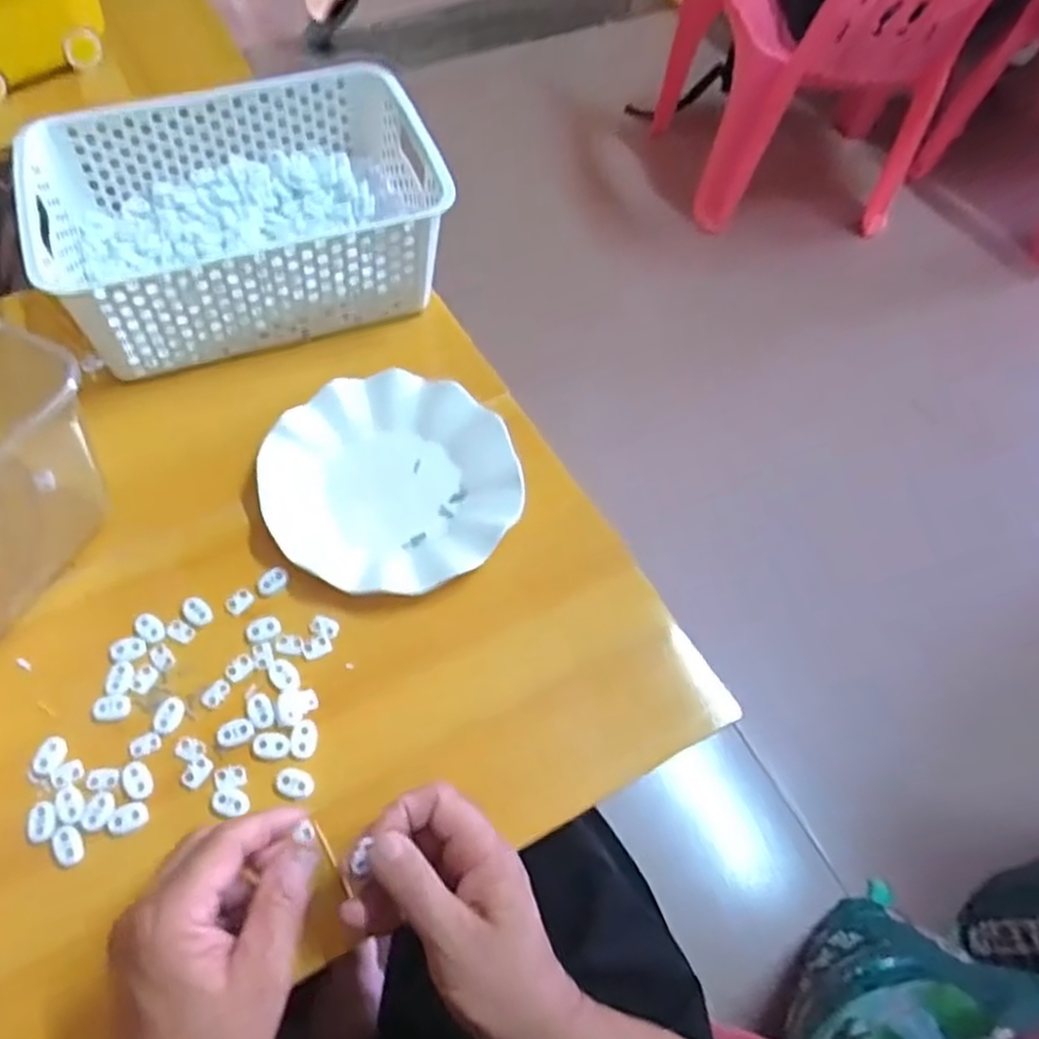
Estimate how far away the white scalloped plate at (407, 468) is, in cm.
55.9
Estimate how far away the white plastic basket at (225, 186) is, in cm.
63.1
